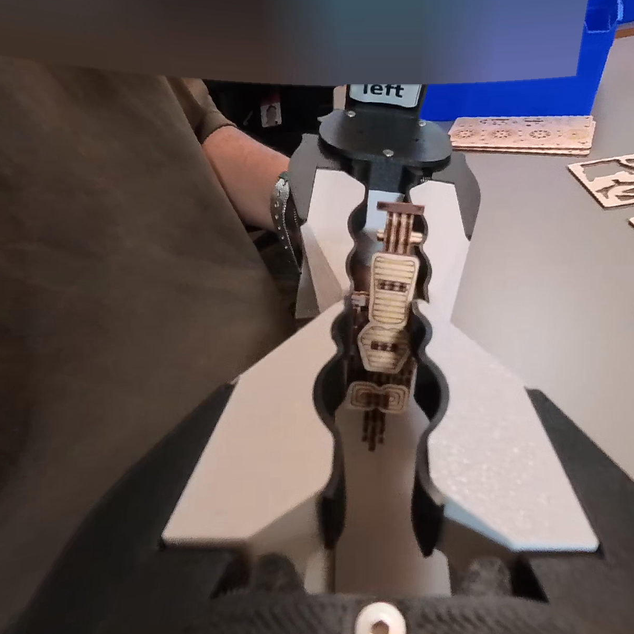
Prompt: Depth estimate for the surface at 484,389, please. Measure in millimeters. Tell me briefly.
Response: Estimated at 87 millimetres.

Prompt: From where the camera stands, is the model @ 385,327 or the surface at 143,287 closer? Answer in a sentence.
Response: The model @ 385,327 is the nearer one.

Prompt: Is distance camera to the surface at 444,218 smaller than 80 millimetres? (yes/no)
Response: no

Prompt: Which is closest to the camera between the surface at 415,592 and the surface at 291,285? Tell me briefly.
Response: The surface at 415,592, it seems.

